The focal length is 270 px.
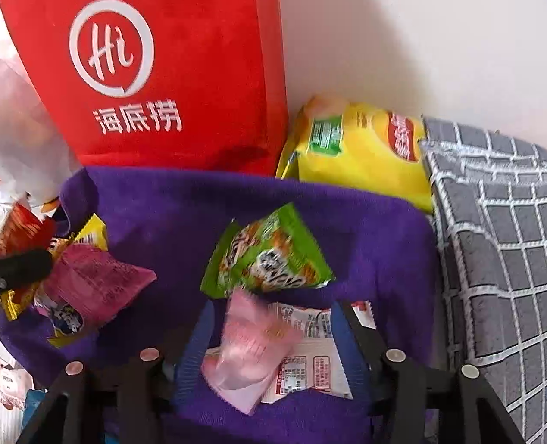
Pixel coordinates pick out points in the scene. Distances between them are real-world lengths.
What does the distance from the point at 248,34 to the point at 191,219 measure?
15.7cm

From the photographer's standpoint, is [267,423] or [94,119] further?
[94,119]

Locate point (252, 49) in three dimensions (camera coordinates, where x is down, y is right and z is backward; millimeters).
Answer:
(-99, -12, -128)

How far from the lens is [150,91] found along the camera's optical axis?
16.0 cm

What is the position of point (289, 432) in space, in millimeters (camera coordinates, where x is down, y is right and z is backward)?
(131, 10, -127)

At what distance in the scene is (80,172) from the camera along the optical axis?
229mm

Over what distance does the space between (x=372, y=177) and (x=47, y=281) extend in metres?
0.26

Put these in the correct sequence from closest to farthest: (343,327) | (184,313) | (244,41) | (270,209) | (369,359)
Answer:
(369,359) < (343,327) < (244,41) < (184,313) < (270,209)

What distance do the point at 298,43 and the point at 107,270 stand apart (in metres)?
0.27

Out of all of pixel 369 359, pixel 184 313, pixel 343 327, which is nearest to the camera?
pixel 369 359

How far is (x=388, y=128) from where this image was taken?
221 mm

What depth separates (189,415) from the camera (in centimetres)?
13.4

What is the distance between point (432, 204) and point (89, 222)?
11.71 inches

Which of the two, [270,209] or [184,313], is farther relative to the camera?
[270,209]

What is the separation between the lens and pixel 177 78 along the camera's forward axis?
150mm

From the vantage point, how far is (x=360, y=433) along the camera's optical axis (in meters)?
0.12

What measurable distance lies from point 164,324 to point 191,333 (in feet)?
0.36

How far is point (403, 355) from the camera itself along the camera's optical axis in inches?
2.73

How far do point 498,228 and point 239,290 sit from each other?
0.727 ft

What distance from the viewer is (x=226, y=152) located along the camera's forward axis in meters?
0.20

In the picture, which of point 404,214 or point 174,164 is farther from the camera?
point 174,164

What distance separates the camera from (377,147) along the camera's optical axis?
0.21 meters

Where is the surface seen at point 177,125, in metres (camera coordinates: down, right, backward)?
(-0.074, -0.073, -0.185)
